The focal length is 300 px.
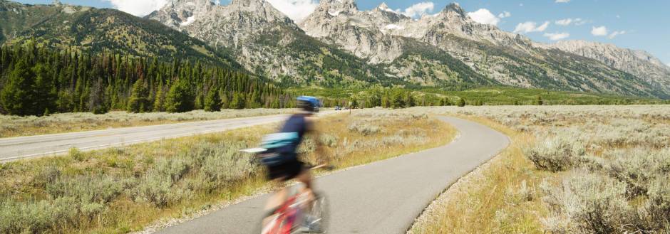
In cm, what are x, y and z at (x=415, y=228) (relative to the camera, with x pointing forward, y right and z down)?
(569, 155, 214)

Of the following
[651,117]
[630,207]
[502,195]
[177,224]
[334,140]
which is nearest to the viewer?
[630,207]

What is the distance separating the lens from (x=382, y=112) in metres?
60.8

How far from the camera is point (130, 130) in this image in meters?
22.0

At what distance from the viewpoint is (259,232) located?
207 inches

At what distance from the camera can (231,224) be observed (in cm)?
573

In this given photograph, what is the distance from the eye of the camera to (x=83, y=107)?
3081 inches

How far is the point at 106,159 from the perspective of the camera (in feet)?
35.9

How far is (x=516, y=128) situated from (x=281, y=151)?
28.9 metres

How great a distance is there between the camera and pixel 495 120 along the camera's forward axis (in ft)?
132

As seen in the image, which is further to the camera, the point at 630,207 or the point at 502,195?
the point at 502,195

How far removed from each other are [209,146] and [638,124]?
103 ft

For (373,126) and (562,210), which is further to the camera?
(373,126)

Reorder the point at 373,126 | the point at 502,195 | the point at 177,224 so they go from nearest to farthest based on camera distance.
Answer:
the point at 177,224 → the point at 502,195 → the point at 373,126

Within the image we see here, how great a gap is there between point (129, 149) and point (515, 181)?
14.7 meters

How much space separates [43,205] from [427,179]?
31.6 feet

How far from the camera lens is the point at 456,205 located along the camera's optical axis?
668cm

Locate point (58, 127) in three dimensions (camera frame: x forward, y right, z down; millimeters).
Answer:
(23797, -22143, 855)

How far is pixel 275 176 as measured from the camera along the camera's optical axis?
15.9 feet

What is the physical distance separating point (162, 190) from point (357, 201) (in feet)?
16.4

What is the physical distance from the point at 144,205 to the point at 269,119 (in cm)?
3240

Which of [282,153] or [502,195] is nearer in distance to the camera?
[282,153]

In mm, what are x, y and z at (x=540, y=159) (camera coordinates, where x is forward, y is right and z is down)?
(10516, 7266, 1511)
